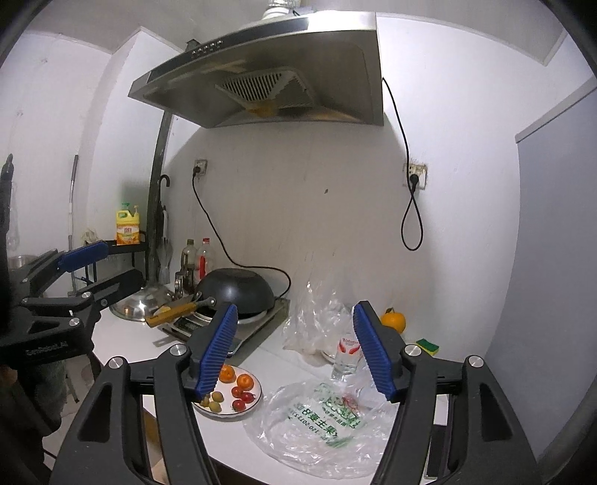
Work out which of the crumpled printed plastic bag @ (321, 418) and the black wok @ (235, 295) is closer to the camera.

The crumpled printed plastic bag.

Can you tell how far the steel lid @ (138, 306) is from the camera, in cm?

71.7 cm.

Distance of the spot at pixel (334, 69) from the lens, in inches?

19.4 in.

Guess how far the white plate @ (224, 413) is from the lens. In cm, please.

37.4 cm.

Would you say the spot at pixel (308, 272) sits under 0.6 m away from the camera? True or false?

False.

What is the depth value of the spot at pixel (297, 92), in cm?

70.7 cm.

